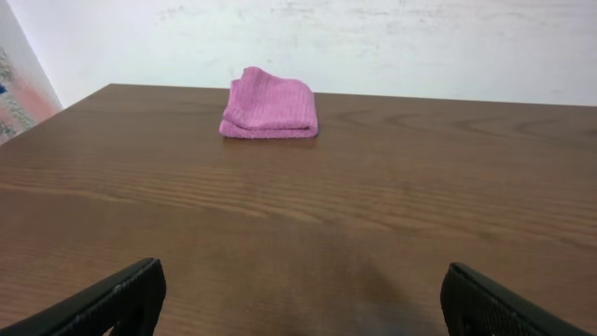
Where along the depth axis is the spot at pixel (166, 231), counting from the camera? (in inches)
Roughly 12.7 inches.
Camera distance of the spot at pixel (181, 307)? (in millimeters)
Roughly 253 millimeters.
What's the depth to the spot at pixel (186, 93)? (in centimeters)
Roughly 63.5 centimeters.
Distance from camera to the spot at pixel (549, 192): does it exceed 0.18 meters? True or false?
True.
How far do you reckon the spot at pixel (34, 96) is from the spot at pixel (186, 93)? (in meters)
Roughly 0.446 meters.
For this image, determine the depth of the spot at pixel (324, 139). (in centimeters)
Roughly 47.0 centimeters.
